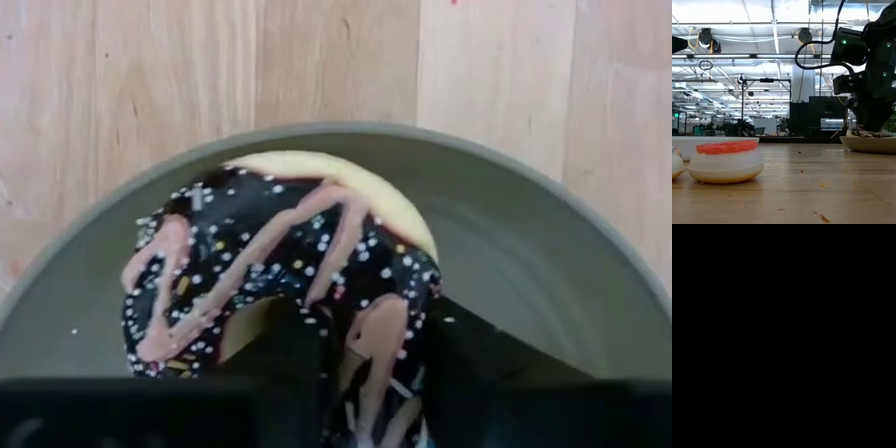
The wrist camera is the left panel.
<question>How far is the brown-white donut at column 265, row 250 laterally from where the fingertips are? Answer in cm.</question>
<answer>It's 2.3 centimetres left.</answer>
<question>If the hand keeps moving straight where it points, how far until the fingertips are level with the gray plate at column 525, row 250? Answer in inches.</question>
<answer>0.8 inches or so.</answer>
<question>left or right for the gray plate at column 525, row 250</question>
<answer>My answer: right.</answer>
